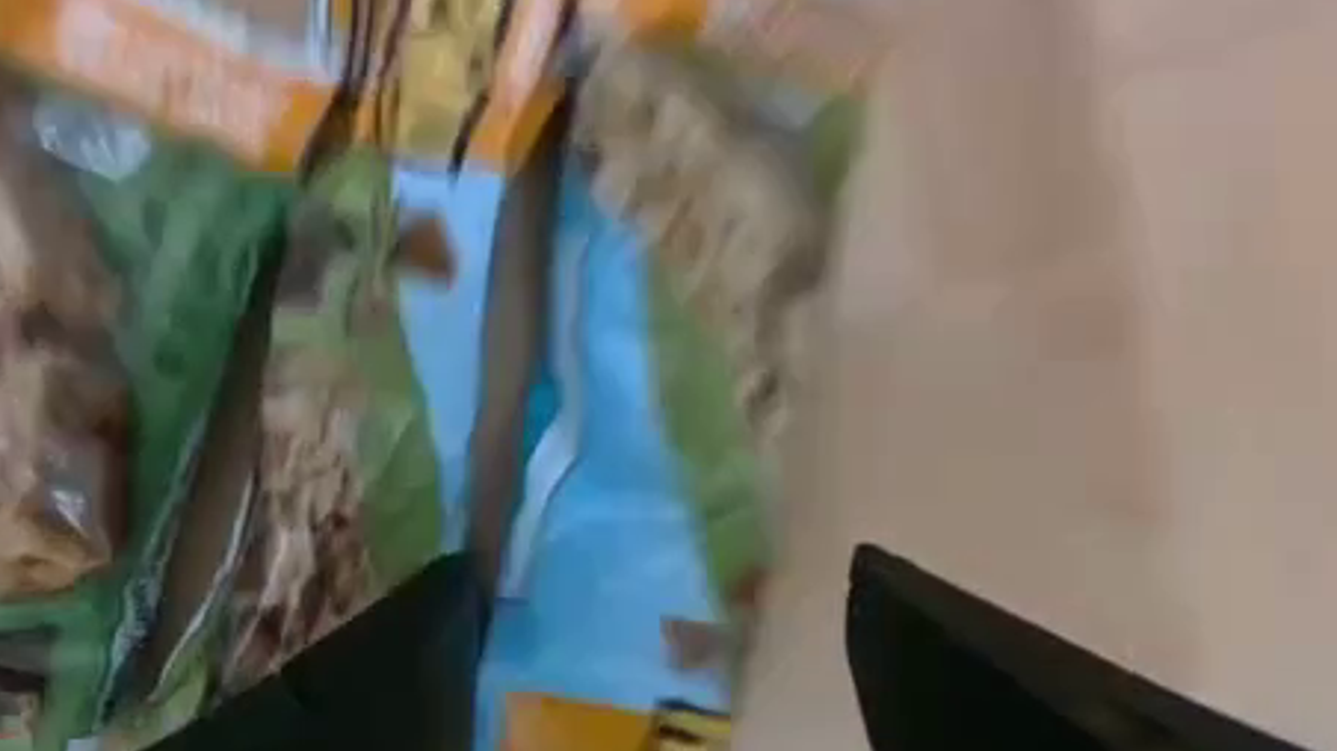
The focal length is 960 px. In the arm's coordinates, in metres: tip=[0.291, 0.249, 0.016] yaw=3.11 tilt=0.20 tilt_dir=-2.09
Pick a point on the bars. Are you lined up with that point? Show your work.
Bars: pixel (96, 391)
Spot straight below the gripper: (662, 585)
Gap right in the picture ≈ -0.062 m
Gap up in the picture ≈ 0.022 m
Picture right, in the arm's axes = (cos(yaw), sin(yaw)) = (cos(3.11), sin(3.11)) = (-1.000, 0.032)
Picture up, in the arm's axes = (-sin(yaw), cos(yaw)) = (-0.032, -1.000)
Move = gap right * picture right + gap up * picture up = -0.062 * (-1.000, 0.032) + 0.022 * (-0.032, -1.000) = (0.061, -0.024) m
New position = tip + move = (0.291, 0.249) + (0.061, -0.024) = (0.352, 0.225) m
Distance to move = sqrt(0.061^2 + (-0.024)^2) = 0.066 m
Lined up (within 0.02 m)? 0.066 >= 0.02, so no
